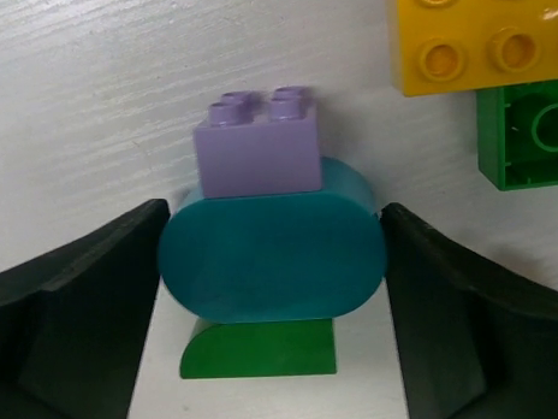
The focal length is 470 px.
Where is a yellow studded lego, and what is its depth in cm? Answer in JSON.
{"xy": [534, 0], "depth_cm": 9.8}
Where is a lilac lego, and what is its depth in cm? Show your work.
Position in the image: (257, 148)
Opposite edges: (195, 148), (318, 138)
Apparent size = sqrt((318 - 195)^2 + (148 - 138)^2) = 123 px
True size ≈ 3.1 cm
Depth = focal length * true size / apparent size = 470 * 3.1 / 123 = 11.8 cm
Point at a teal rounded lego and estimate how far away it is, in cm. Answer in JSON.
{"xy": [273, 255], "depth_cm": 12.5}
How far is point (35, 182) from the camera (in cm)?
15.7
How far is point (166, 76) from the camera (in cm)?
14.5
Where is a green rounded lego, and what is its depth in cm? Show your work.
Position in the image: (260, 348)
Opposite edges: (185, 351), (335, 347)
Apparent size = sqrt((335 - 185)^2 + (351 - 347)^2) = 150 px
True size ≈ 4.4 cm
Depth = focal length * true size / apparent size = 470 * 4.4 / 150 = 13.8 cm
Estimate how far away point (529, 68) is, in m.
0.100
